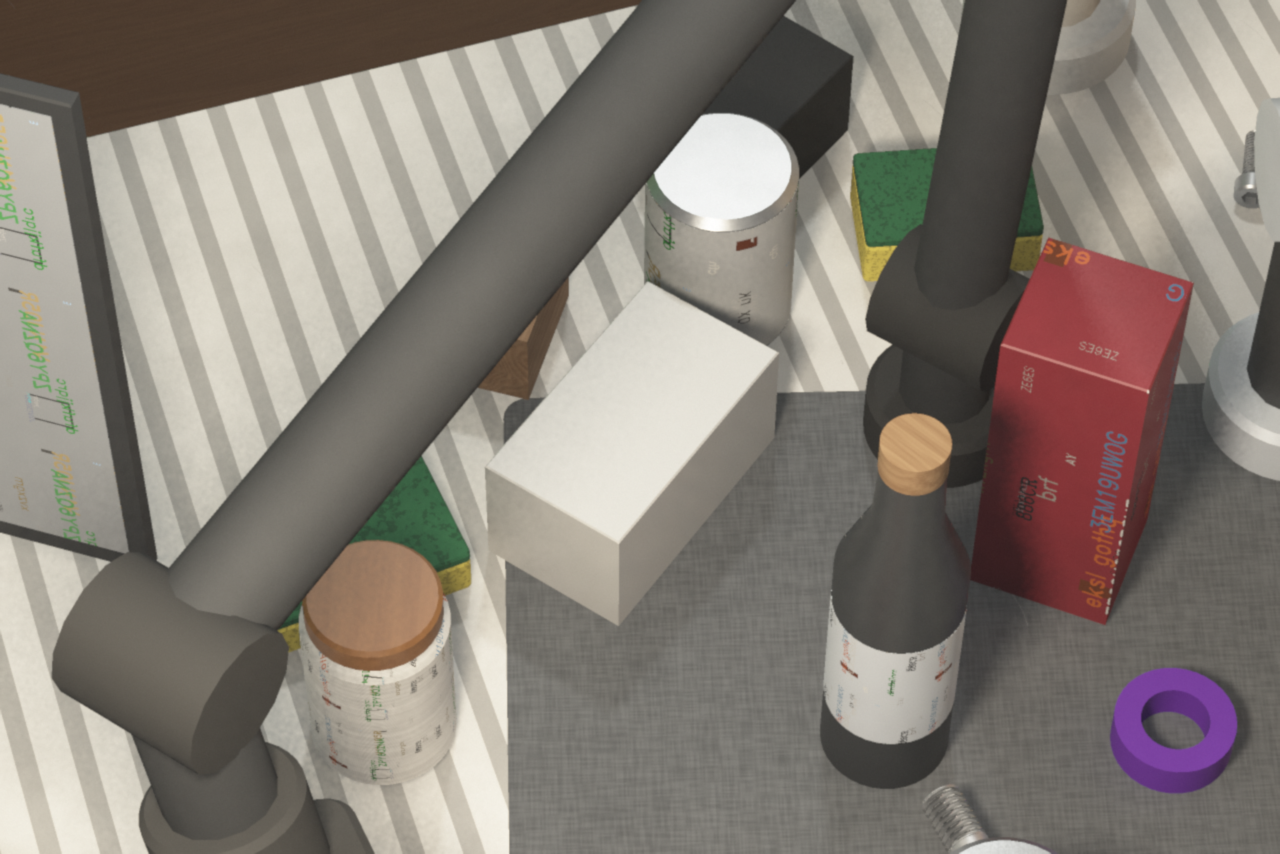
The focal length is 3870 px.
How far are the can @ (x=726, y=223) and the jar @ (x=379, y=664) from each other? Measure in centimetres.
Around 29 cm, point to point.
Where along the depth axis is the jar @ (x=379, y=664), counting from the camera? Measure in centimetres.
Estimated at 170 cm.
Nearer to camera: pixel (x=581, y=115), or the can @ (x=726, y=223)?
Pretty sure it's pixel (x=581, y=115).
